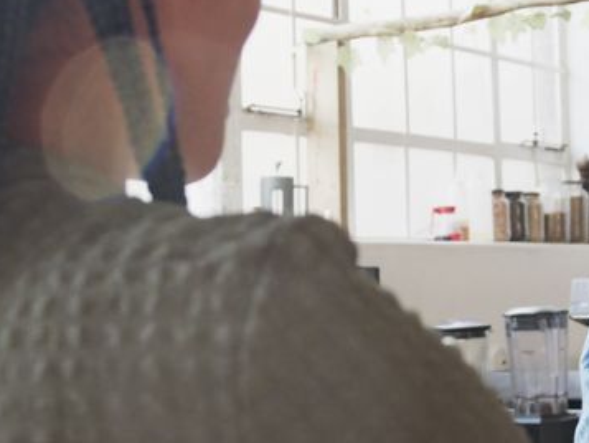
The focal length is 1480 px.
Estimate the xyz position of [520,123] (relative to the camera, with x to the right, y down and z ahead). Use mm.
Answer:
(915, -400, 5954)

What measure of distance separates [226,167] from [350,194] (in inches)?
25.8

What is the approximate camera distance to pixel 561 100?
6.14 m

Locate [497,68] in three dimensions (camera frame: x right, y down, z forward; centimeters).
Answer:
(80, -61, 584)

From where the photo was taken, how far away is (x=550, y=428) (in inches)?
138

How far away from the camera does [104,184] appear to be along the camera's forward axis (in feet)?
2.57

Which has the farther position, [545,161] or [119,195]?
[545,161]

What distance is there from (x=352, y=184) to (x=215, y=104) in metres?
4.29

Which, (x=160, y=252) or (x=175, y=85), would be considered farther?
(x=175, y=85)

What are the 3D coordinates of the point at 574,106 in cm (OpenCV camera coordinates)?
(117, -48, 612)

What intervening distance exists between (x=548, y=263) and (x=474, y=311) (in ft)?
1.81

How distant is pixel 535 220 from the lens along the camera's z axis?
5.55m

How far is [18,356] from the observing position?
633 mm

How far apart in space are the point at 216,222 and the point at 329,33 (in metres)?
3.34

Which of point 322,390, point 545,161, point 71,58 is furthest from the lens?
point 545,161

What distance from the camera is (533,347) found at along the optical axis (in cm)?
365

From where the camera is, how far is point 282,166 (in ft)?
15.6

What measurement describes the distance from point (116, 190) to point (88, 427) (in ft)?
0.70

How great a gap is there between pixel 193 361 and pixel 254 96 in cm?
412

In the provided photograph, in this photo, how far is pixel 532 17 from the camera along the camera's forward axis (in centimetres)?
352

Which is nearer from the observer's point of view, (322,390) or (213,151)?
(322,390)

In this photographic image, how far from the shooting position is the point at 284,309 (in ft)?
2.00

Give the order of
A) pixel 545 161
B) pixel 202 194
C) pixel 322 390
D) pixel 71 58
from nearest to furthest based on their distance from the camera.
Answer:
1. pixel 322 390
2. pixel 71 58
3. pixel 202 194
4. pixel 545 161
